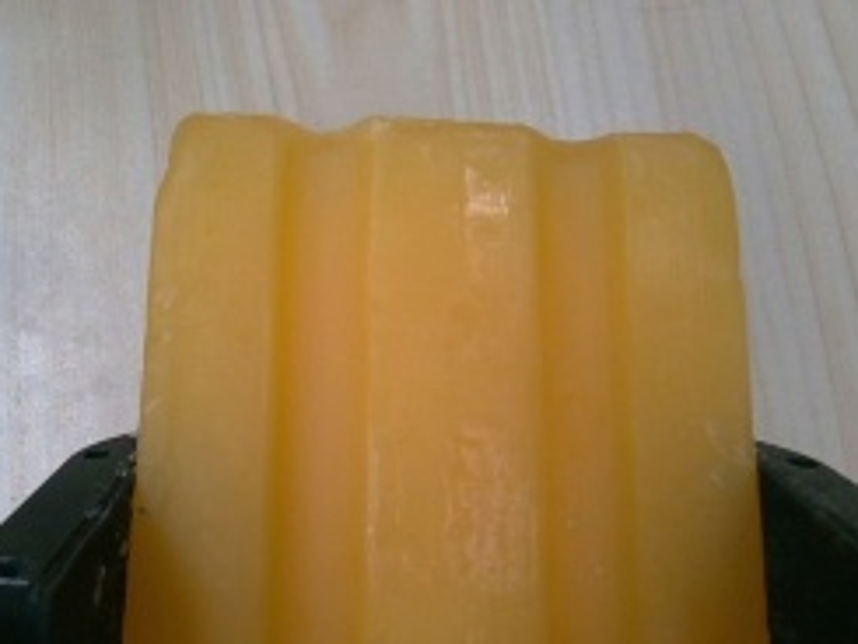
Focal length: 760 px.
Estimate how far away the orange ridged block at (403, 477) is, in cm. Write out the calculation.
Real span: about 6.6 cm
Edge pixels: (141, 477), (754, 477)
Span in the image = 754 - 141 = 613 px
Distance = focal length * real span / span in the image = 760 * 6.6 / 613 = 8.2 cm
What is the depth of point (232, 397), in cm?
8.2
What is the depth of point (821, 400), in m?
0.185
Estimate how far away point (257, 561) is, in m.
0.079
